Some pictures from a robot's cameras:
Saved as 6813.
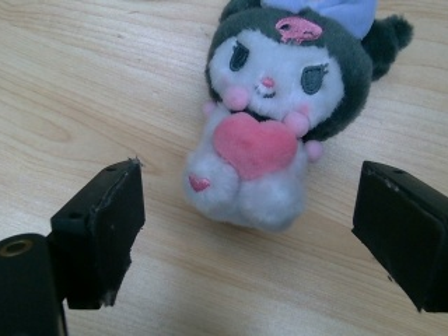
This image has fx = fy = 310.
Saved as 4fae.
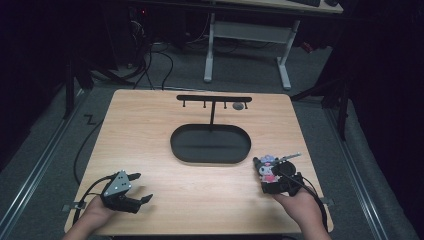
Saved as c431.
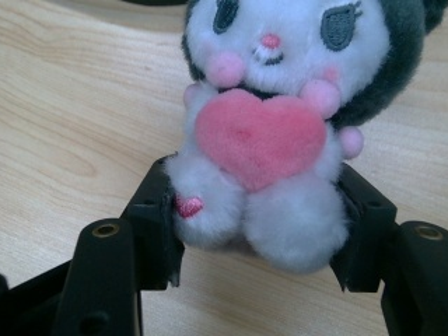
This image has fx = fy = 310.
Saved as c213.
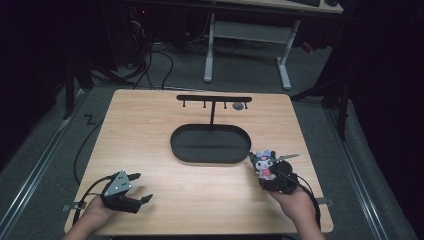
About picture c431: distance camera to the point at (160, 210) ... 7.4 cm.
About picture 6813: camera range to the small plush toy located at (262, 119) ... 12.1 cm.
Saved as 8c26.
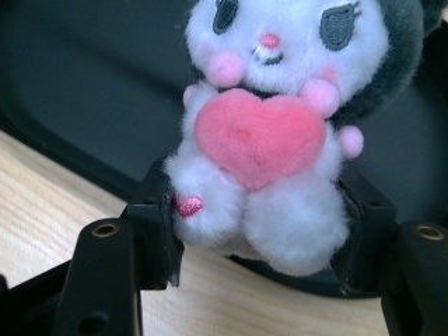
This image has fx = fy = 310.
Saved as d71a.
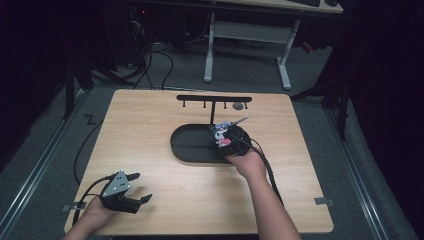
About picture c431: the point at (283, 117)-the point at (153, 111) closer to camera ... The point at (283, 117).
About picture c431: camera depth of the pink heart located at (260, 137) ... 6.6 cm.
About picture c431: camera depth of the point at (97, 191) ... 15.2 cm.
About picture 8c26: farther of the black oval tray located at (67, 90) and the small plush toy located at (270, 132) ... The black oval tray.
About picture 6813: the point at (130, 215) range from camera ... 8.9 cm.
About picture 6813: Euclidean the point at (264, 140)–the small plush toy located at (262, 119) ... 1.4 cm.
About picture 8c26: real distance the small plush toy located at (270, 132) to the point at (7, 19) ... 21.2 cm.
